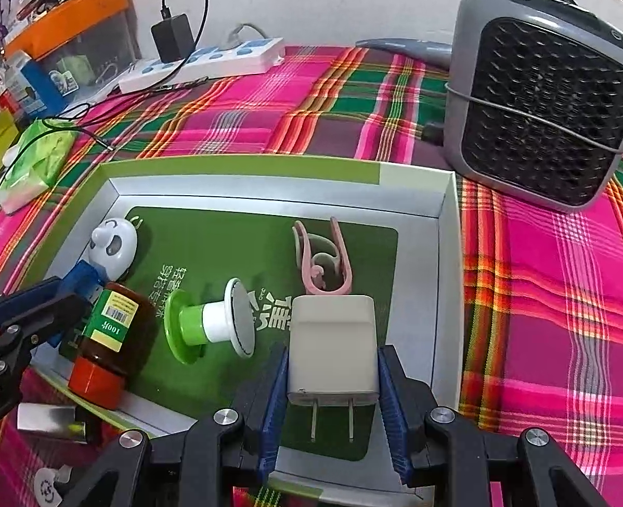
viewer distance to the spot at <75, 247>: 183 millimetres
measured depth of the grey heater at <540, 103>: 120 millimetres
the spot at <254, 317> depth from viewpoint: 148 millimetres
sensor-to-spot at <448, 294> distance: 125 millimetres
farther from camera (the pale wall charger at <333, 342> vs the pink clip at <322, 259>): The pink clip
